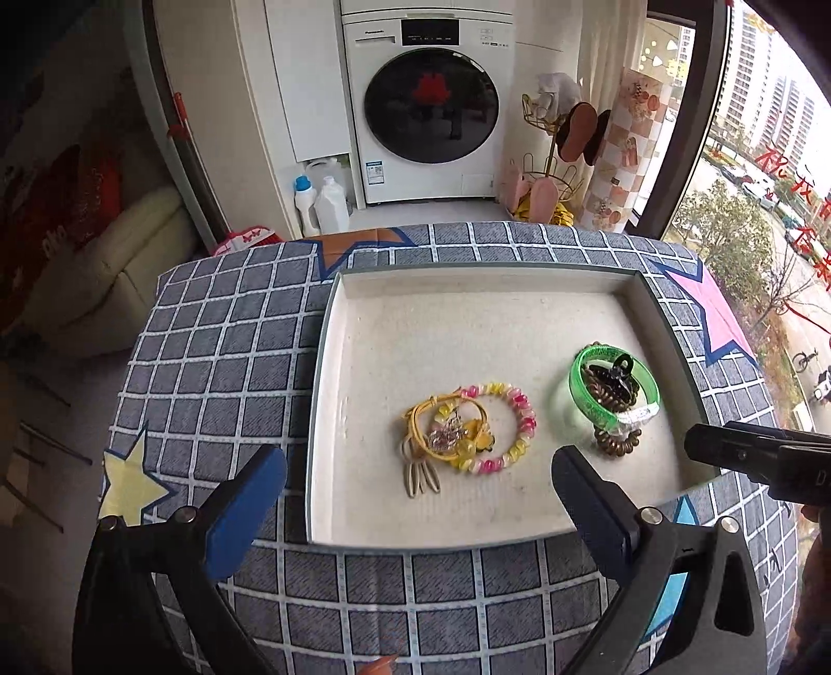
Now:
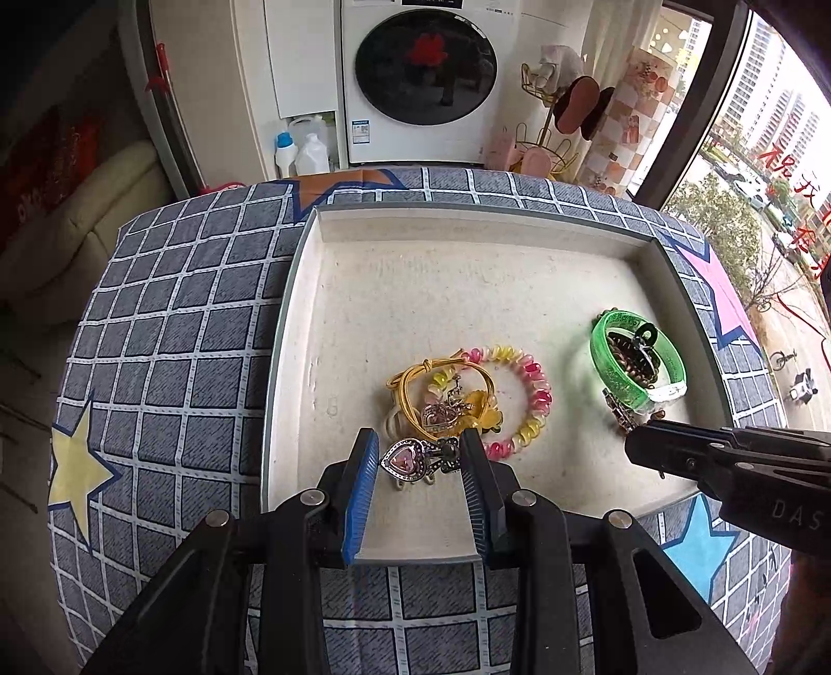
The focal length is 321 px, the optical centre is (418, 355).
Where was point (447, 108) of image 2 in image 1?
[457, 141]
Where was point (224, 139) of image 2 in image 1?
[246, 185]
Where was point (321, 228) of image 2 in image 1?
[344, 289]
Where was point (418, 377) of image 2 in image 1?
[426, 410]
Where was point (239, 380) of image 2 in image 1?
[283, 415]
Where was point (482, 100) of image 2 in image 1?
[490, 132]
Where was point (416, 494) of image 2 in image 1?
[426, 500]
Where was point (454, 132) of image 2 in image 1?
[465, 167]
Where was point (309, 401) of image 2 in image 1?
[341, 430]
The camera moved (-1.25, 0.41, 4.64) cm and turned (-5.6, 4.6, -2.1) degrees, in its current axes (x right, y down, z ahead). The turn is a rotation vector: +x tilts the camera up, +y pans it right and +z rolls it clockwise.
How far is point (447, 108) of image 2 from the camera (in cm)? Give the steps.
Match in image 1: (457, 141)
Lens distortion: too large to triangulate
Estimated depth ≈ 91.9 cm
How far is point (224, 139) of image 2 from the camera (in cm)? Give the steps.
Match in image 1: (246, 185)
Lens distortion: too large to triangulate
Estimated depth ≈ 66.2 cm
